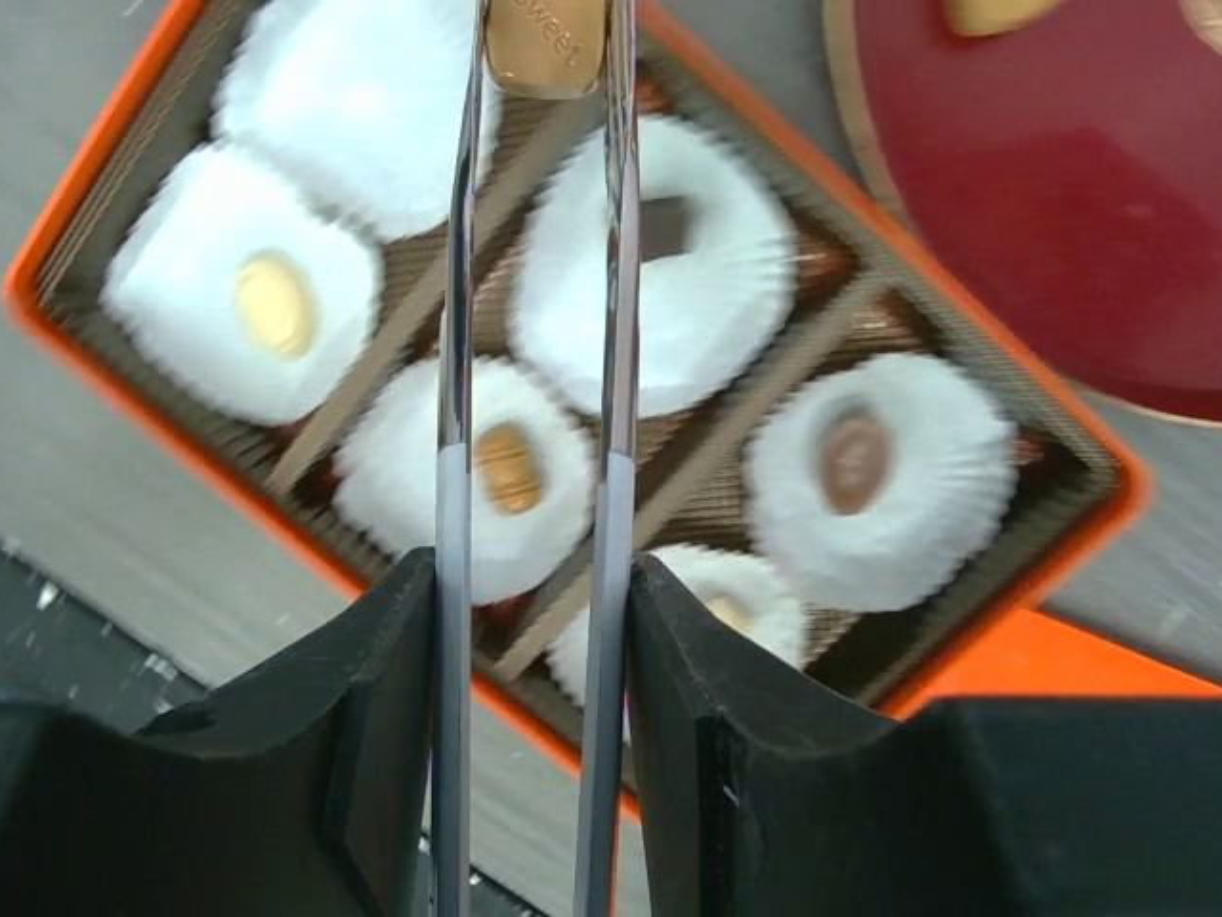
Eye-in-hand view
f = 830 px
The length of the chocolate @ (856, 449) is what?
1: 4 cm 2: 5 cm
1: 4 cm
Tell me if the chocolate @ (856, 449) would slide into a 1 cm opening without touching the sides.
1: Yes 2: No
2: No
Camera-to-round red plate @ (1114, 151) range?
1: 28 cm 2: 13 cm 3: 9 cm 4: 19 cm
1: 28 cm
